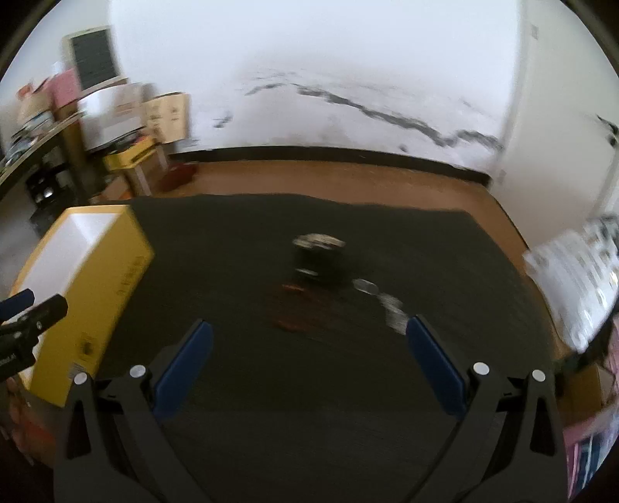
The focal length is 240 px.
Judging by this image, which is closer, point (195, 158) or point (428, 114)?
point (428, 114)

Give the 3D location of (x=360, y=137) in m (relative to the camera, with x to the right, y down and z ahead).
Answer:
(0.317, -0.740, 1.374)

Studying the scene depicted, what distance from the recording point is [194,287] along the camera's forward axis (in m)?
0.306

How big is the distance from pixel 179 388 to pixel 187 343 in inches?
0.76

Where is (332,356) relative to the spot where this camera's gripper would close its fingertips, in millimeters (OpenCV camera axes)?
(23, 79, 117)

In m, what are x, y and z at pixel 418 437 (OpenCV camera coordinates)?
(0.114, 0.194, 0.173)

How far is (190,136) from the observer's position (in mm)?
1413

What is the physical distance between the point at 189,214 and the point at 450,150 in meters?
1.625

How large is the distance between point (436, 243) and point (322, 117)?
1.257m

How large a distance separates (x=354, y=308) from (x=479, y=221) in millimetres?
1293

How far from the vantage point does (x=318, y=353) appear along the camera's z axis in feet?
0.815

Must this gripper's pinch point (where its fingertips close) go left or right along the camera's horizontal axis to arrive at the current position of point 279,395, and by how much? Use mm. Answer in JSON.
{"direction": "left", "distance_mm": 35}

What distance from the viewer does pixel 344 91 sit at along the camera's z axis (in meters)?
1.165

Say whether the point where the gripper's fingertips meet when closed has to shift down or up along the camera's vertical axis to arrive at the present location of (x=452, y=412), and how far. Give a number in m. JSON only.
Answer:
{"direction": "down", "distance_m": 0.018}

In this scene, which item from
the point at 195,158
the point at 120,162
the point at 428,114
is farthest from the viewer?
the point at 195,158

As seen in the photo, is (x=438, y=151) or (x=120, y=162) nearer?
(x=120, y=162)

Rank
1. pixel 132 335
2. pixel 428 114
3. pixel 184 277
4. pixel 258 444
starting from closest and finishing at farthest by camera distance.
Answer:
pixel 258 444 < pixel 132 335 < pixel 184 277 < pixel 428 114

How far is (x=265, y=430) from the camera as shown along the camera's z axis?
7.33 inches

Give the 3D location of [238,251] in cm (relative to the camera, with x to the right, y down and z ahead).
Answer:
(-11.2, -0.2, 35.4)

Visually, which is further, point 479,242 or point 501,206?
point 501,206

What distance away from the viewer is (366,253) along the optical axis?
35.3 centimetres

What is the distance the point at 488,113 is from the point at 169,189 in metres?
2.216

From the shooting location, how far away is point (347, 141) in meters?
1.401

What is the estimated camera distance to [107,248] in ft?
0.774

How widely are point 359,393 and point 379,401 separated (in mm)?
25

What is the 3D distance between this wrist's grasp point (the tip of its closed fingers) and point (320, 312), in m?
0.161

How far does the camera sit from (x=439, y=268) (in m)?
0.333
